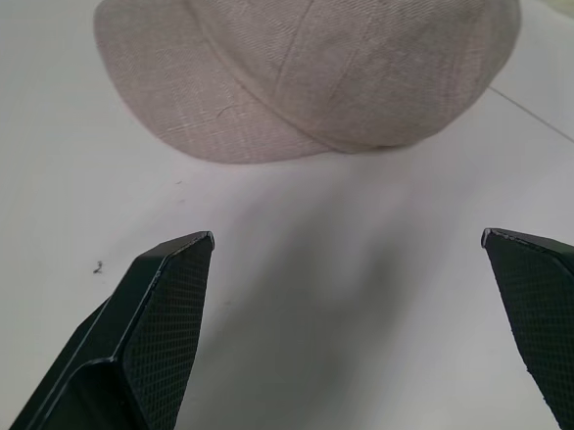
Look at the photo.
Let me know the depth of the cap at 307,60. (in centimeters)
=> 15.6
Report the depth value at the spot at pixel 148,46. (in centimeters)
=> 20.3
Which one is more distant from the lens: the spot at pixel 308,104 or the spot at pixel 134,325?
=> spot at pixel 308,104
How far is the spot at pixel 206,49 from me, looking through this camera (centimeters)?
=> 19.9
Tell me the distance from the camera to the spot at pixel 276,65. (in centimeters)
=> 16.3
